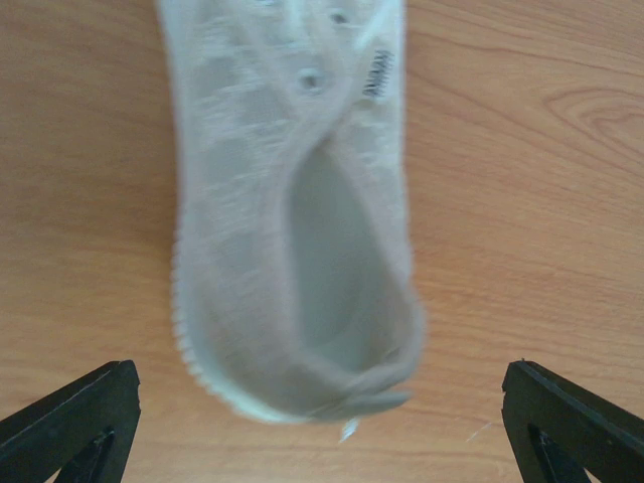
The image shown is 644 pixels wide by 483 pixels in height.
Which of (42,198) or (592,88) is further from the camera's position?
(592,88)

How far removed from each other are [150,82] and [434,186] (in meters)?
0.13

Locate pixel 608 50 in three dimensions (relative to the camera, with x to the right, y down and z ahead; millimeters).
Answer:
(173, -115, 233)

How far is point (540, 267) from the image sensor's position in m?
0.20

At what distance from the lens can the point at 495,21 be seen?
21.1 centimetres

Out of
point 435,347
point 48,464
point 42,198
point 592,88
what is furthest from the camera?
point 592,88

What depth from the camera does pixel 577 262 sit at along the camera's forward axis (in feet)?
0.69

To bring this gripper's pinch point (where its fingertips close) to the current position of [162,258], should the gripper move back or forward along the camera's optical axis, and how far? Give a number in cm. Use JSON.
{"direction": "forward", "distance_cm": 5.9}

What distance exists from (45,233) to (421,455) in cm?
18.0

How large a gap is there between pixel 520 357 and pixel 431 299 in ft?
0.19

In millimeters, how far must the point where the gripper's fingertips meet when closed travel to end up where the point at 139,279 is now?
92

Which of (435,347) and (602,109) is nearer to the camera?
(435,347)

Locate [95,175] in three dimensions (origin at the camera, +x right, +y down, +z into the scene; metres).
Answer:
(-0.086, -0.026, 0.150)

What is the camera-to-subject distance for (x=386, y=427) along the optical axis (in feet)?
0.57

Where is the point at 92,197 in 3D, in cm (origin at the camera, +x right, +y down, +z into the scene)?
(-8.7, -1.8, 15.0)

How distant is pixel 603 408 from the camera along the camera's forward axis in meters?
0.07

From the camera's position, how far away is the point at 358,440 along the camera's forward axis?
0.554 ft

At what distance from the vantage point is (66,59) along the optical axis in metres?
0.15

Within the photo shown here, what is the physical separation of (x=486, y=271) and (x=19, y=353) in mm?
199

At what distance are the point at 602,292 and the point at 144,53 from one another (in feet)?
0.84

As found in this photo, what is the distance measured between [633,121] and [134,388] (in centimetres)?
29.2

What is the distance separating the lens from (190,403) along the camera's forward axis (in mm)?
152

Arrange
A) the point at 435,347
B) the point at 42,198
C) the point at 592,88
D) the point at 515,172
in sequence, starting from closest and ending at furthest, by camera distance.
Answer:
the point at 42,198 → the point at 435,347 → the point at 515,172 → the point at 592,88

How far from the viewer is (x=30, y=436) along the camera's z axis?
61mm

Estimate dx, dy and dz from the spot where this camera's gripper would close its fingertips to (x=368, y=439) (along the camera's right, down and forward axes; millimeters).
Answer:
(21, 51, 75)

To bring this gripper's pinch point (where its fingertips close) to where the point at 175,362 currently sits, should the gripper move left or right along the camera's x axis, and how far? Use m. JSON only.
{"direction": "left", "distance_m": 0.056}
